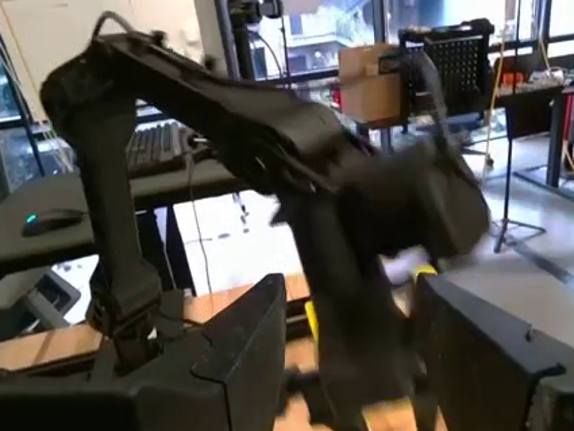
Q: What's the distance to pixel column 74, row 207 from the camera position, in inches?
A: I'd say 44.8 in.
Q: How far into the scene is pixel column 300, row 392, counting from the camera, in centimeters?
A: It's about 30.3 cm away.
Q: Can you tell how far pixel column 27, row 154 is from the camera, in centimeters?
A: About 321.6 cm from the camera.
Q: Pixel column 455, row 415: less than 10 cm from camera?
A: yes
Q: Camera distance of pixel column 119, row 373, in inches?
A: About 23.9 in.
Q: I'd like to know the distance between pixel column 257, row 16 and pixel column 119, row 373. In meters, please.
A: I'd say 0.925 m.
